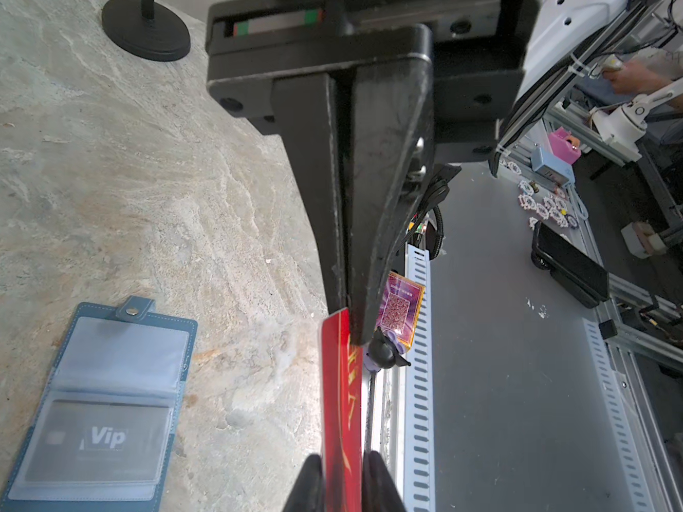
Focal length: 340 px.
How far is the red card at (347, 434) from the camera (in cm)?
9.8
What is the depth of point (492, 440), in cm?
43.9
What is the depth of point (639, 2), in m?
0.29
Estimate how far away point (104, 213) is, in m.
0.37
